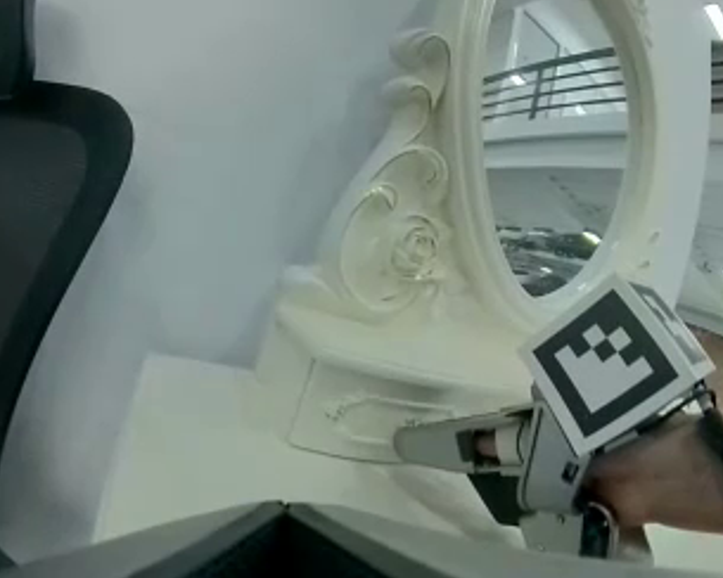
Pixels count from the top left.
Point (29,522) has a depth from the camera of 29.2 centimetres.
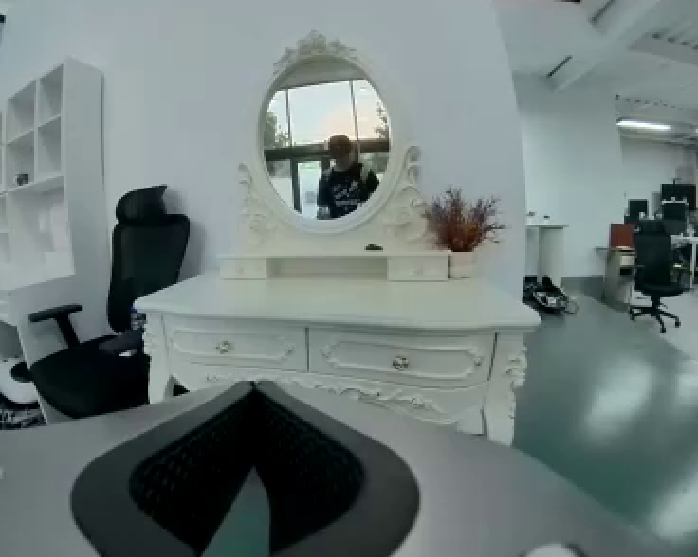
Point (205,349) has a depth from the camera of 65.4 centimetres.
